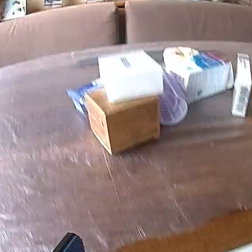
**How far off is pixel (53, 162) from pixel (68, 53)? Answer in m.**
0.305

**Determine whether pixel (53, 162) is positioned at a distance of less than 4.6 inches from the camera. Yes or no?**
no

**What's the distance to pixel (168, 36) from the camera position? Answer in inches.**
58.6

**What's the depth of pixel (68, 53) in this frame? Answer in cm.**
49.5

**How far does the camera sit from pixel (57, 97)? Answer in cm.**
35.8

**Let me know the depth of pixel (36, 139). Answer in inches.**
11.2

